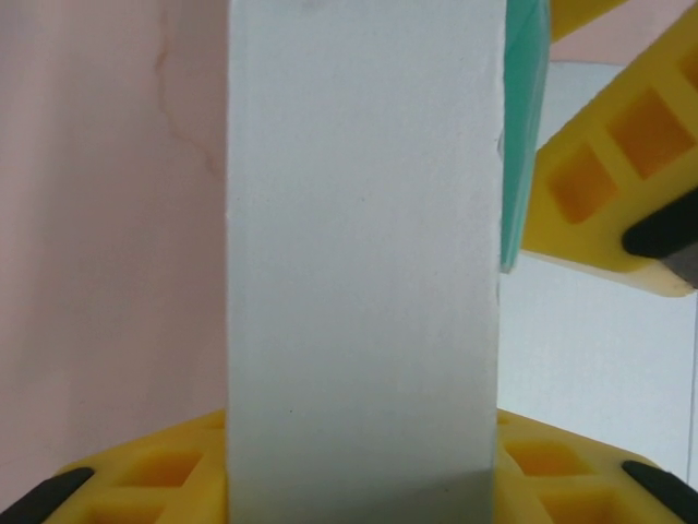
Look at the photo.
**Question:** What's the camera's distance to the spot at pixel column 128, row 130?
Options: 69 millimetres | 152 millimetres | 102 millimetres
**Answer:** 152 millimetres

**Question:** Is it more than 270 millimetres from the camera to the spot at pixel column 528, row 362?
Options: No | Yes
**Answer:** No

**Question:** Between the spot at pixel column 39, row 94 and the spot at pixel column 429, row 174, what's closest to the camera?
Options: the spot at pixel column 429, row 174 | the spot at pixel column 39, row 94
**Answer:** the spot at pixel column 429, row 174

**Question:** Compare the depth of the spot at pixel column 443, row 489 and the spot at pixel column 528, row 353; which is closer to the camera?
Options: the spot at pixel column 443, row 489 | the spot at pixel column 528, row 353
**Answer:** the spot at pixel column 443, row 489

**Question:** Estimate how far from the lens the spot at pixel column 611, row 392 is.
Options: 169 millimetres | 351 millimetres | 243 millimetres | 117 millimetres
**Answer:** 169 millimetres

